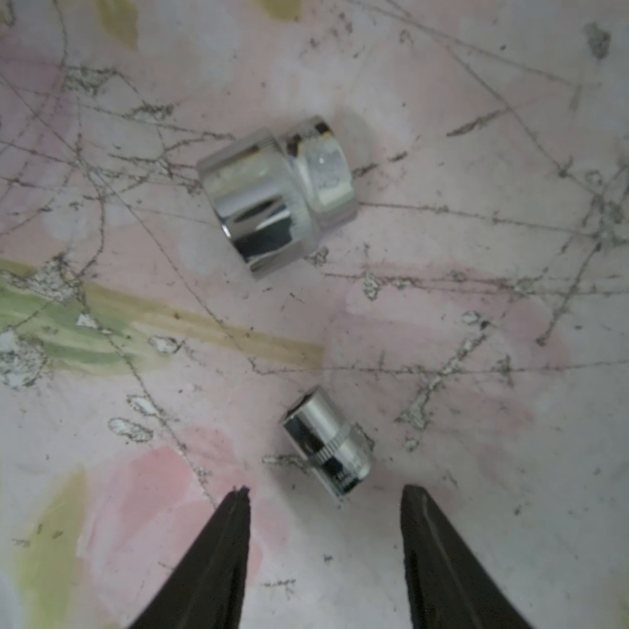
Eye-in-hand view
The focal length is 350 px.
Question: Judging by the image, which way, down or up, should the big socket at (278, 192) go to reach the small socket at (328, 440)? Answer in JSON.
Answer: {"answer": "down"}

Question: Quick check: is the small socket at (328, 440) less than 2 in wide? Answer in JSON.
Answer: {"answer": true}

